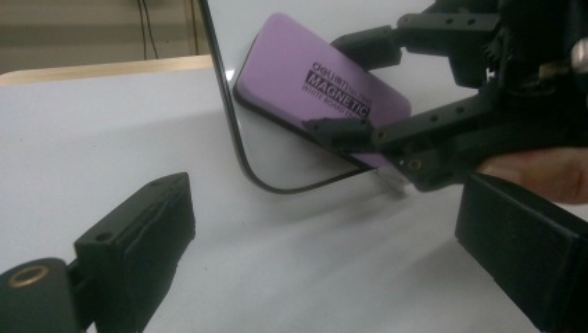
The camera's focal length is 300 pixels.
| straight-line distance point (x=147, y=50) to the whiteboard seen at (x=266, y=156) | 53 inches. |
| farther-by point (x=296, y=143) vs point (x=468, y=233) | 4 inches. |
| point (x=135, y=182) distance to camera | 9 inches. |
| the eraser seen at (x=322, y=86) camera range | 7 inches. |
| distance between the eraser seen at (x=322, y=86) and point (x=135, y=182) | 6 inches. |
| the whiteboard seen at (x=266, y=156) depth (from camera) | 7 inches. |
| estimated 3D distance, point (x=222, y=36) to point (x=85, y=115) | 7 inches. |
